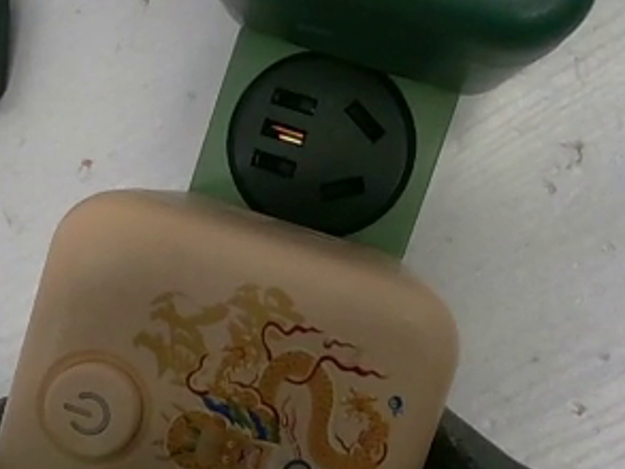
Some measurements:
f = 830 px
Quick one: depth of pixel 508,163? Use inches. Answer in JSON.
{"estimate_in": 8}

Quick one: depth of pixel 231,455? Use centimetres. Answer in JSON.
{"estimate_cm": 11}

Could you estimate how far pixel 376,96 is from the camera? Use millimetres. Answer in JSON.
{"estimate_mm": 163}

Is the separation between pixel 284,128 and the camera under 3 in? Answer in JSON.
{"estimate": false}

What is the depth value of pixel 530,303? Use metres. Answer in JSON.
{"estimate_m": 0.19}

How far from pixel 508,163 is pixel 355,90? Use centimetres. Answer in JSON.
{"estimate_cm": 5}

